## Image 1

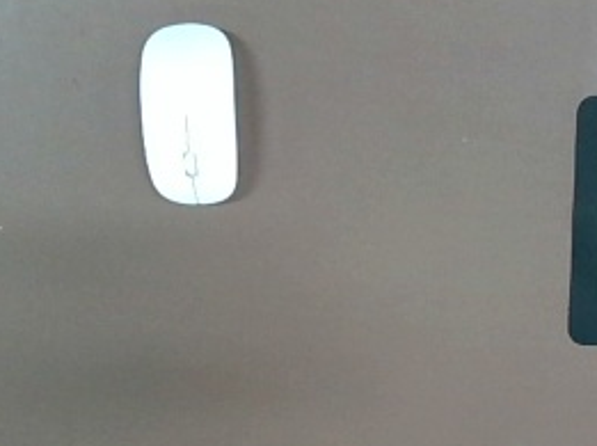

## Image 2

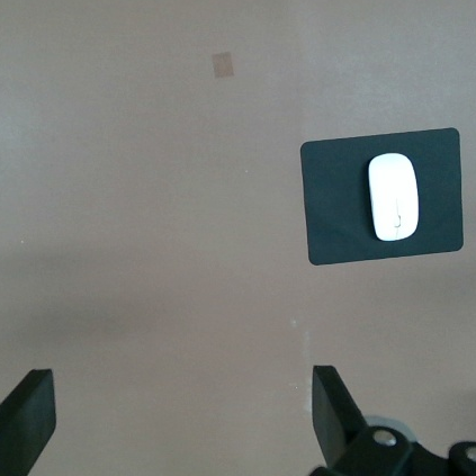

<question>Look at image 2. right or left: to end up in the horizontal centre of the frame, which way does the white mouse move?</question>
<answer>left</answer>
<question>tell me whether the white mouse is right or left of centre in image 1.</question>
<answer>left</answer>
